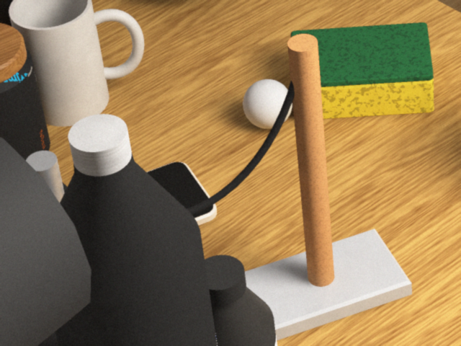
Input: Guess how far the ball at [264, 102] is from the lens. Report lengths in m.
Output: 1.24 meters.
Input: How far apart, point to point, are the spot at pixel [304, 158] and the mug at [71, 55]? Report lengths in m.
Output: 0.30 meters.
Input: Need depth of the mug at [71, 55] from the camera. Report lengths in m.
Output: 1.25 meters.
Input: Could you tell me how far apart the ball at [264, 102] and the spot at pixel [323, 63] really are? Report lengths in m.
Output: 0.06 meters.
